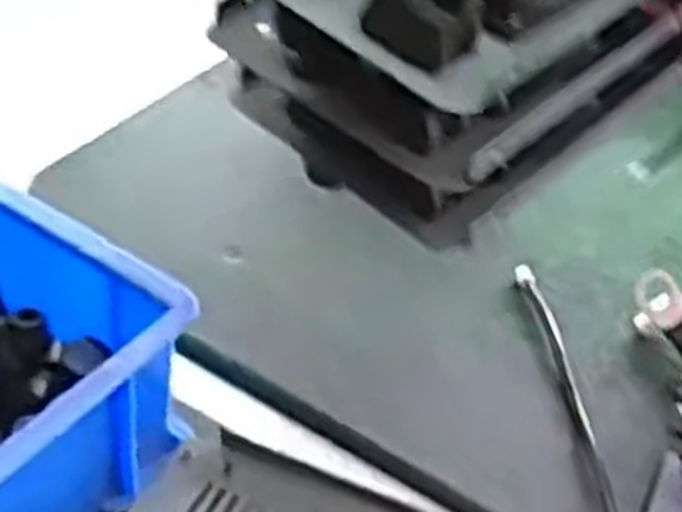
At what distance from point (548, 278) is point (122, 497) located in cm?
23.6

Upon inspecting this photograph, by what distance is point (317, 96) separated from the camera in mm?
397

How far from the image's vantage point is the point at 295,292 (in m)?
0.573

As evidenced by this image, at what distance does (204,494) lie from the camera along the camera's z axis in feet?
1.555

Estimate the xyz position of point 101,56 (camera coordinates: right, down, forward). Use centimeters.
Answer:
(-15.3, -12.8, 77.1)

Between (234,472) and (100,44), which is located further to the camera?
(100,44)

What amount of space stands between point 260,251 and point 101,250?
14.0 cm

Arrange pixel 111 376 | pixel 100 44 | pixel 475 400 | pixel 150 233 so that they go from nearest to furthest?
pixel 111 376 < pixel 475 400 < pixel 150 233 < pixel 100 44

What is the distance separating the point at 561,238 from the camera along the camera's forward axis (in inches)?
24.49

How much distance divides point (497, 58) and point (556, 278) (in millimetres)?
260

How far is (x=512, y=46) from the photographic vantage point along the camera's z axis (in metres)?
0.360

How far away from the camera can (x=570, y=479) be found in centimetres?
49.5

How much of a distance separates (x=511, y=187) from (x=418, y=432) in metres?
0.140

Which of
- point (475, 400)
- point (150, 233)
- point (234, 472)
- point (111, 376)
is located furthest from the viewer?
point (150, 233)

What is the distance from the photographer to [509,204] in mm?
421

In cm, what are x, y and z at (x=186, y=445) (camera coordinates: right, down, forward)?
(-6.2, 7.6, 49.3)

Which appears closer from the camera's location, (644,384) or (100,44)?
(644,384)

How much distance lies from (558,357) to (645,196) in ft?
0.542

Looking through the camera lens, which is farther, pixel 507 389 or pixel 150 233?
pixel 150 233

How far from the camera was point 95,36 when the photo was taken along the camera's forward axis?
784 mm

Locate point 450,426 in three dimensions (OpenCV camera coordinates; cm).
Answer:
(4.8, 7.4, 52.1)

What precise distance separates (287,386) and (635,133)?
0.855ft

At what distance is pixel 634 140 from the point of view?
0.664 m
